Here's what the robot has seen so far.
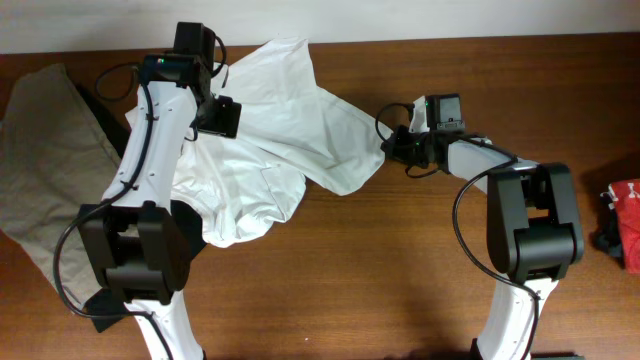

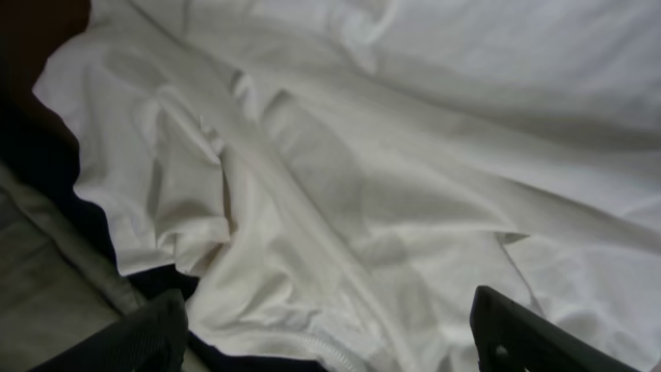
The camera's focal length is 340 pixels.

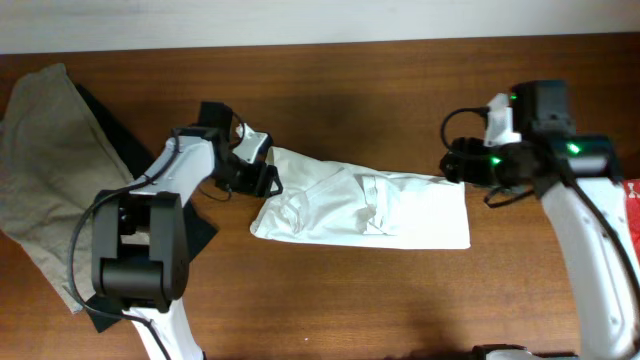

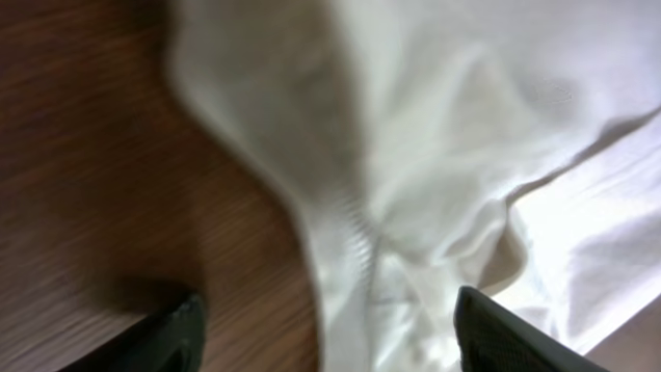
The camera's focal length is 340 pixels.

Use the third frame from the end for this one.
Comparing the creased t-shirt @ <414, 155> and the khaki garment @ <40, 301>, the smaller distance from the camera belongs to the creased t-shirt.
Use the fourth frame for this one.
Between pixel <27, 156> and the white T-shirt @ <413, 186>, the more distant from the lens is the white T-shirt @ <413, 186>.
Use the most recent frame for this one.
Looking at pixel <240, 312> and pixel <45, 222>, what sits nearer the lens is pixel <45, 222>.
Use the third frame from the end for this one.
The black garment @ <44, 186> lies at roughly 26 centimeters from the camera.
